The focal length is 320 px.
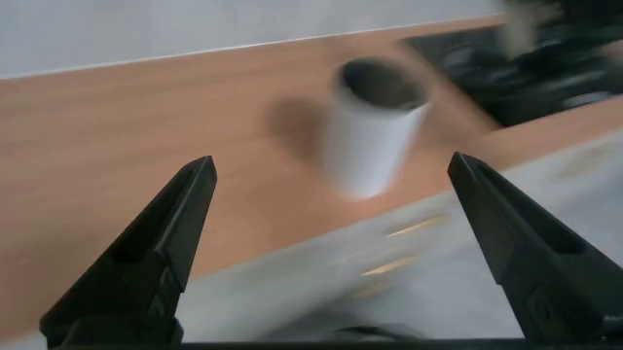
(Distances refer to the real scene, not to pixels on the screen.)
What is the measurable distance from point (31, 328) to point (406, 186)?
2.012ft

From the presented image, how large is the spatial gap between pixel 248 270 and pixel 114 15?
63.8 centimetres

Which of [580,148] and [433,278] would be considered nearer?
[580,148]

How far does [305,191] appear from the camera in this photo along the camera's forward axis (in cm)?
58.1

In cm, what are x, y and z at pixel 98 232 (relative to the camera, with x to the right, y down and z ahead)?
(-33.0, 8.7, 49.3)

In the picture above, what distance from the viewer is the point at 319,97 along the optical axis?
75.4cm

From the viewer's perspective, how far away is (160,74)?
0.75 meters

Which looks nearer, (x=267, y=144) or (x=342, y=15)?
(x=267, y=144)

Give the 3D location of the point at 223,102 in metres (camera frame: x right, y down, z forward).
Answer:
(-0.193, -0.169, 0.711)

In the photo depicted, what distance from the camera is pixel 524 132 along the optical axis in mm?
761

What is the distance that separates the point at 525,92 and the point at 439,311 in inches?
35.30

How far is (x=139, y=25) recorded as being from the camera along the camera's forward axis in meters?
0.74

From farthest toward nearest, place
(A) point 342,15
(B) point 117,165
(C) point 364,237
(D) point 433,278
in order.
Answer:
(D) point 433,278, (A) point 342,15, (C) point 364,237, (B) point 117,165

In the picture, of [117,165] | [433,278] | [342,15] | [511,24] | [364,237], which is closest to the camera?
[117,165]

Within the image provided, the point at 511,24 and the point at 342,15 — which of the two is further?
the point at 511,24

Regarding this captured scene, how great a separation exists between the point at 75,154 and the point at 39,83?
25.6 centimetres

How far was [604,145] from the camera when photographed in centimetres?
83.9

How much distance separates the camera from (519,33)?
1082mm

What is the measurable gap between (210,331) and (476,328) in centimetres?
107.0

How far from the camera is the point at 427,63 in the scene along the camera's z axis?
0.90m

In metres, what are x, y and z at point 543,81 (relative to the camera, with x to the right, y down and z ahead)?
(0.678, -0.280, 0.907)

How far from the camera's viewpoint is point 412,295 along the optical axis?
4.280 feet
